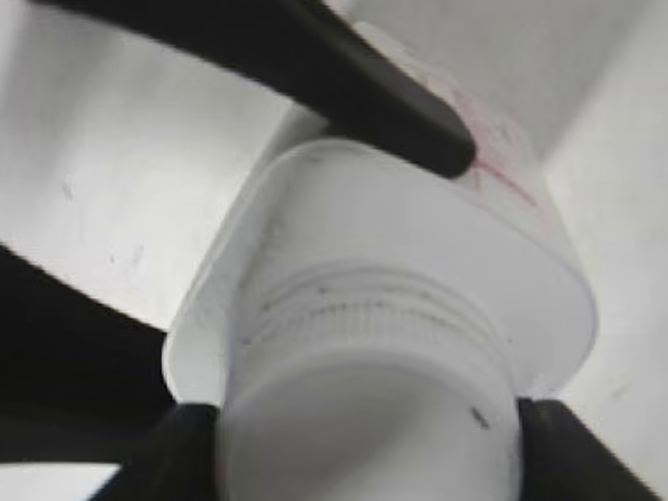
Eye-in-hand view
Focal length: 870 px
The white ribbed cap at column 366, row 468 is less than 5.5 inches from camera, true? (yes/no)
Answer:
yes
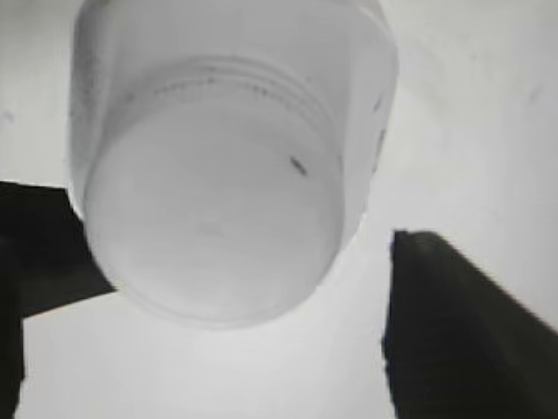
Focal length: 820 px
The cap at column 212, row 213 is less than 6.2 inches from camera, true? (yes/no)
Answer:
yes
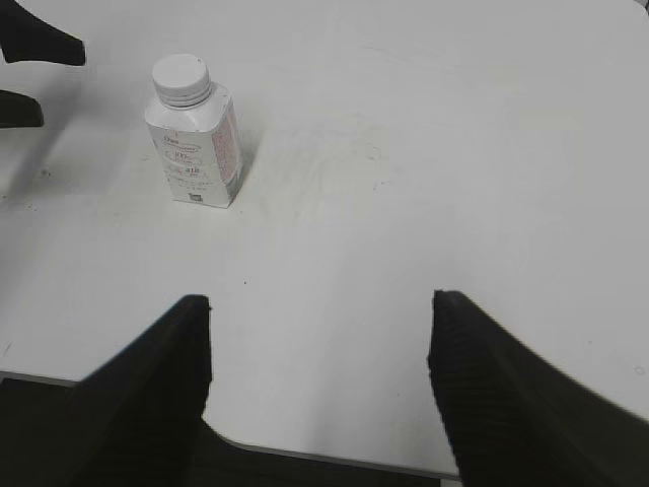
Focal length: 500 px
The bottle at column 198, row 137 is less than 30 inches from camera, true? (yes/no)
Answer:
yes
